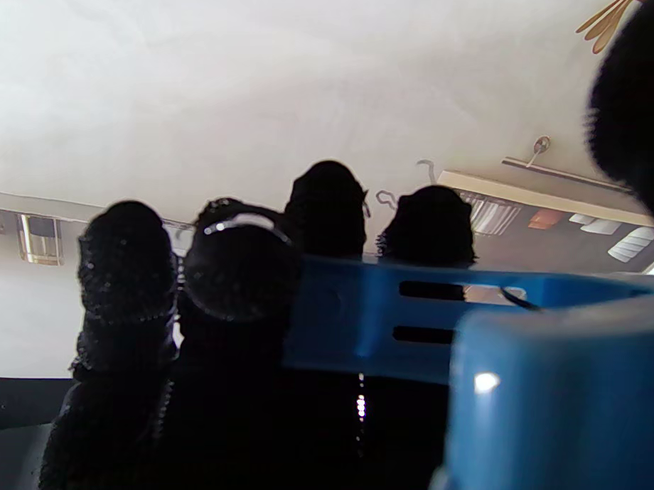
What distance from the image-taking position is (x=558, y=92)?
0.667 meters

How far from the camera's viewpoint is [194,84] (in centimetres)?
52.3

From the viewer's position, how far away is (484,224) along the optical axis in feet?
2.691

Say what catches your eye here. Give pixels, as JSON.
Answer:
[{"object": "clip", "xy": [503, 356]}]

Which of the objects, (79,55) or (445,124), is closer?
(79,55)

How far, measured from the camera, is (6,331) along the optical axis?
73.5cm

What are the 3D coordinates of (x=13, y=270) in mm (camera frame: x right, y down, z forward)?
(-539, 45, 635)

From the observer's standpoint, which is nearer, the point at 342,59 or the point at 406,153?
the point at 342,59

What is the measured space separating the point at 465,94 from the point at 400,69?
12.4cm

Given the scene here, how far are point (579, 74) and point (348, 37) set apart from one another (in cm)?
40.3

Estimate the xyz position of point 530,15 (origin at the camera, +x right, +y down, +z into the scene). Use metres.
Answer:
(0.296, -0.335, 0.576)

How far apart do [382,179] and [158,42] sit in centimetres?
40.4

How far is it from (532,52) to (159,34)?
21.57 inches

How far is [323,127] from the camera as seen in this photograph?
60.7 cm

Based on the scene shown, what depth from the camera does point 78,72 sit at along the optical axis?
48.2cm

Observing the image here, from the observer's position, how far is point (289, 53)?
1.732 ft

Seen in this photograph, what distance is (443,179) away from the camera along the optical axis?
723mm
